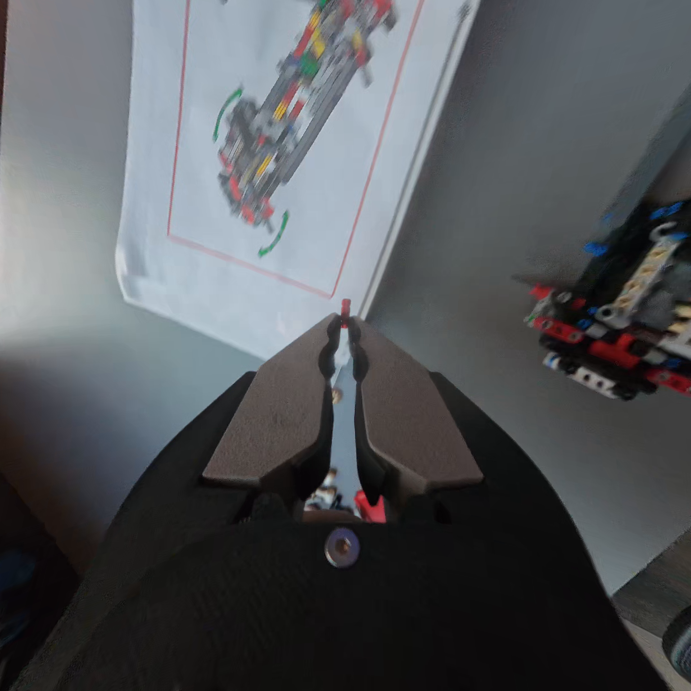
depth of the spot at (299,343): 109mm
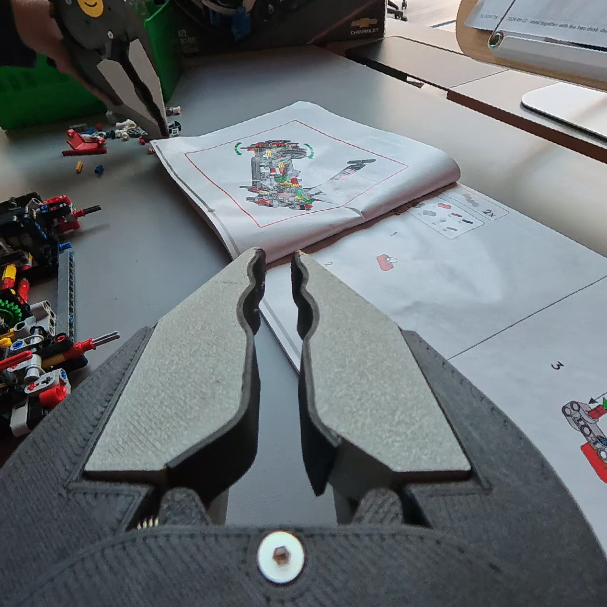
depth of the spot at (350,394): 80mm
